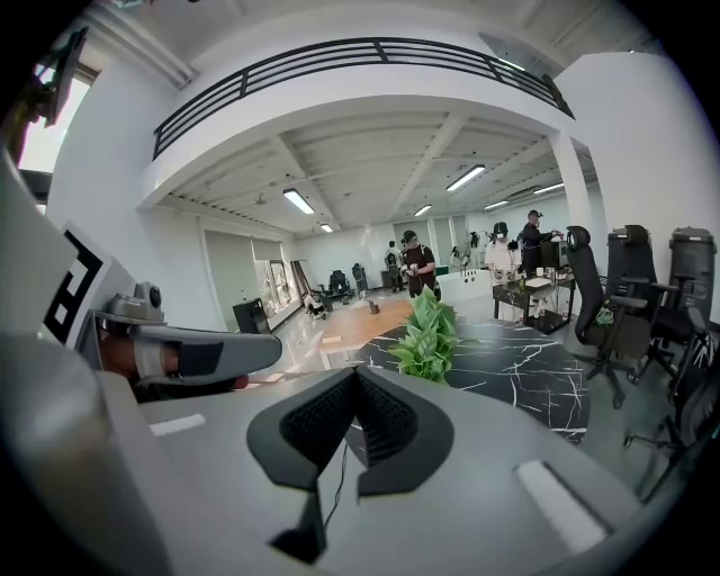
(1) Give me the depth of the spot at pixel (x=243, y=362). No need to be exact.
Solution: Its depth is about 112mm.
